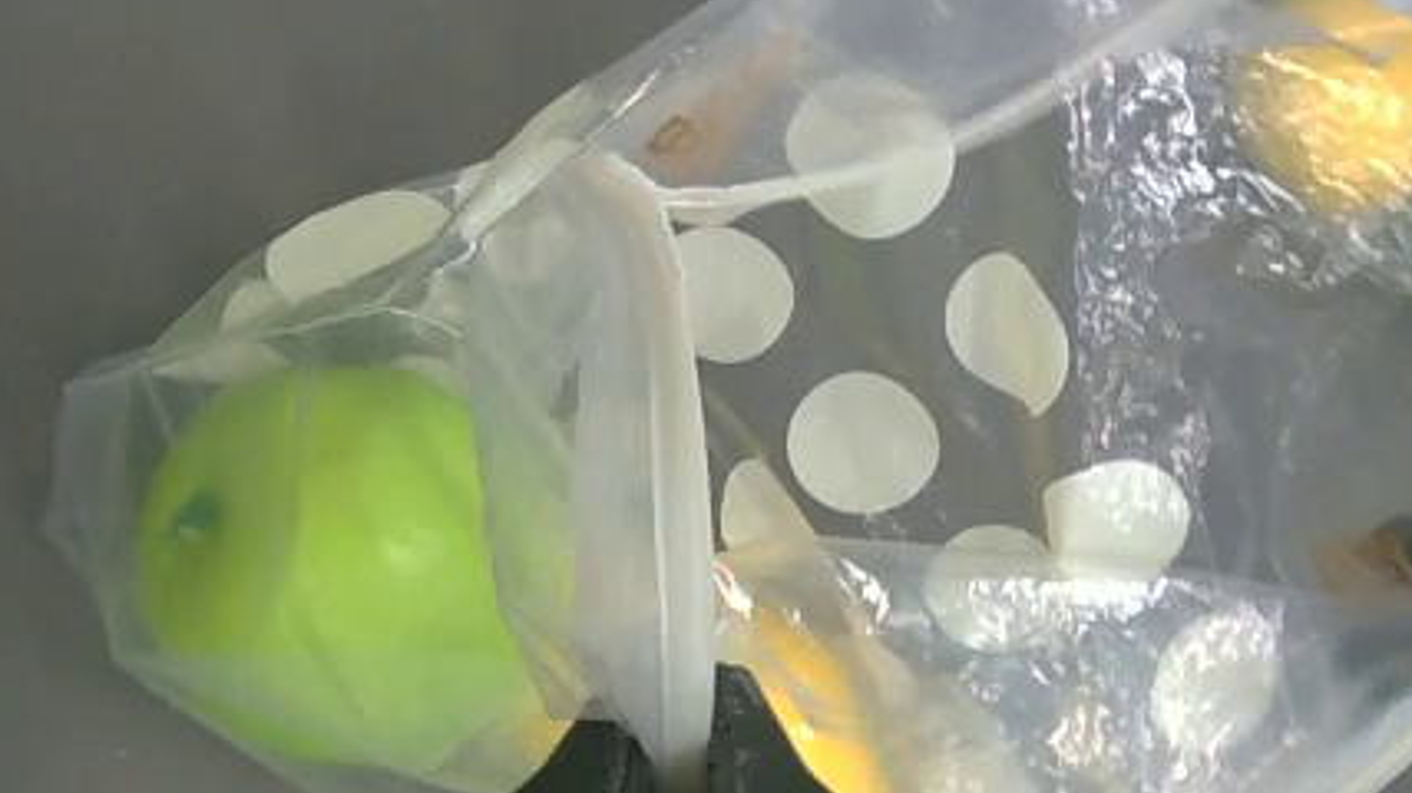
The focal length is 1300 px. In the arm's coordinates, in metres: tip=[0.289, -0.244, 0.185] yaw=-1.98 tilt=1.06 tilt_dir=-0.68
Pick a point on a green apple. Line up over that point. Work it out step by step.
Green apple: pixel (319, 609)
Going straight down, the gripper lands at: (468, 697)
Gap right in the image ≈ -0.025 m
Gap up in the image ≈ 0.015 m
Image right, in the arm's axes = (cos(yaw), sin(yaw)) = (cos(-1.98), sin(-1.98)) = (-0.398, -0.917)
Image up, in the arm's axes = (-sin(yaw), cos(yaw)) = (0.917, -0.398)
Move = gap right × image right + gap up × image up = -0.025 × (-0.398, -0.917) + 0.015 × (0.917, -0.398) = (0.024, 0.017) m
Target = tip + move = (0.289, -0.244) + (0.024, 0.017) = (0.313, -0.227) m
Distance to move = √(0.024² + 0.017²) = 0.029 m
Already lined up (within 0.02 m)? 0.029 ≥ 0.02, so no
